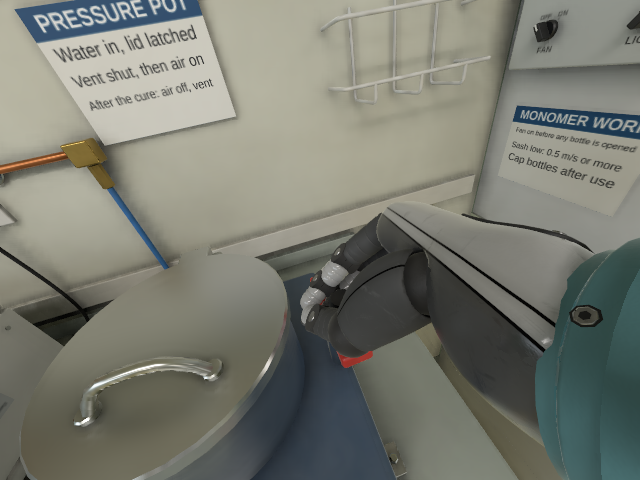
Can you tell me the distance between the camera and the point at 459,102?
0.505 m

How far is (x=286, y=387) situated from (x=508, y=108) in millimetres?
662

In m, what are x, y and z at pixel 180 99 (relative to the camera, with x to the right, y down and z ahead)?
(-0.218, -0.220, 0.375)

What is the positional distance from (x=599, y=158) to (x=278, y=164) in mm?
544

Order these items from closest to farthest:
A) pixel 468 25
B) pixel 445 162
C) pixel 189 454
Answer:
1. pixel 189 454
2. pixel 468 25
3. pixel 445 162

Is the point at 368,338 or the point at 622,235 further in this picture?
the point at 622,235

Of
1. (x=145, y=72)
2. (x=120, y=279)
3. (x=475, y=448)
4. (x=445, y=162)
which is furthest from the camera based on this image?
(x=445, y=162)

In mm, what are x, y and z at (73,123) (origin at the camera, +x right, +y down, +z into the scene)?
(-372, -176, 362)

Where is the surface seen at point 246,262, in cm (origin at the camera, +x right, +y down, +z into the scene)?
(-9.0, 2.8, 29.4)

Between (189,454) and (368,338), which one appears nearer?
(368,338)

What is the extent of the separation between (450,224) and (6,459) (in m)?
0.577

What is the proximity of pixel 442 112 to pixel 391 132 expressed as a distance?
0.119m

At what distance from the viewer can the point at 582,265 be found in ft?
0.163

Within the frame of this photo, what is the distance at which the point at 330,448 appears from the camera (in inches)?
9.04

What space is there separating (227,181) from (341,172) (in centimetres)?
23.4

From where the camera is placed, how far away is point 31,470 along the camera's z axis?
0.154 metres

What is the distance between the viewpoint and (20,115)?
0.342 metres

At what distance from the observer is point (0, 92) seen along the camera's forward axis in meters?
0.326

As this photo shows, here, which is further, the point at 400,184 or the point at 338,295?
the point at 400,184

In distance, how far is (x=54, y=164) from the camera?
38.2 cm

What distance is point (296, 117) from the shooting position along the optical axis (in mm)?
438

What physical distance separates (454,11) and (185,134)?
1.671ft

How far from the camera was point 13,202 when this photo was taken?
15.50 inches
